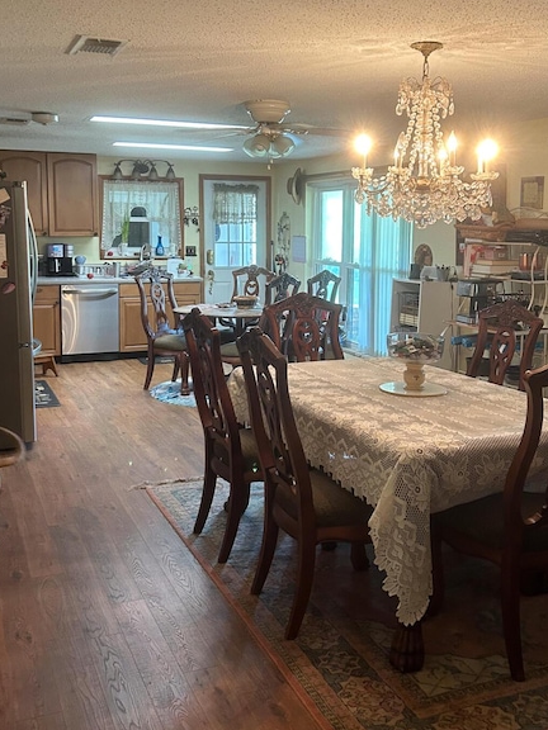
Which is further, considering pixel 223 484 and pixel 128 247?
pixel 128 247

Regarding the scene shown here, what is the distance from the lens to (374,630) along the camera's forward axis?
2.87 m

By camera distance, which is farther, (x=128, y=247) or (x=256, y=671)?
(x=128, y=247)

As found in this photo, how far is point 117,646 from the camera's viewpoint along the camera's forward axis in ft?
9.07

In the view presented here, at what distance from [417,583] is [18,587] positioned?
1.63 metres

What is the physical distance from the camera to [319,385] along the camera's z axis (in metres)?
3.48

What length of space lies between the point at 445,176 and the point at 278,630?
2.03 m

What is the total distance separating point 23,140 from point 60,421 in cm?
294

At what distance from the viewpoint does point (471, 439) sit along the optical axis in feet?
8.56

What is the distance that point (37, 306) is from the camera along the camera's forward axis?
7814 mm

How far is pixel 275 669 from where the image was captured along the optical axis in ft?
8.63

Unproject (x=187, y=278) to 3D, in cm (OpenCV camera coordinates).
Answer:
(-95, -96, 846)

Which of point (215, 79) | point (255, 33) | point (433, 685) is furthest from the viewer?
point (215, 79)

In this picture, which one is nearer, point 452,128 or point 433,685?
point 433,685

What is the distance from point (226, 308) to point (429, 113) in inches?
144

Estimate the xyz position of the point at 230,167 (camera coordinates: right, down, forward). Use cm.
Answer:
(-51, -231, 891)

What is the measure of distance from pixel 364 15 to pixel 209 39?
734mm

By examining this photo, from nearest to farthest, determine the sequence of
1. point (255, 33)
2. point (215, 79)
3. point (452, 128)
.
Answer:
point (255, 33) < point (215, 79) < point (452, 128)

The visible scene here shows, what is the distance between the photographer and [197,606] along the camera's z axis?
9.99 feet

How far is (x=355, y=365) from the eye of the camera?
3.97 m

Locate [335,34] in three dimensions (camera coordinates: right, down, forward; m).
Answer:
(0.25, -1.35, 3.04)

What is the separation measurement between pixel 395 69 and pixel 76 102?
7.16 ft

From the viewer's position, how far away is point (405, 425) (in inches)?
110
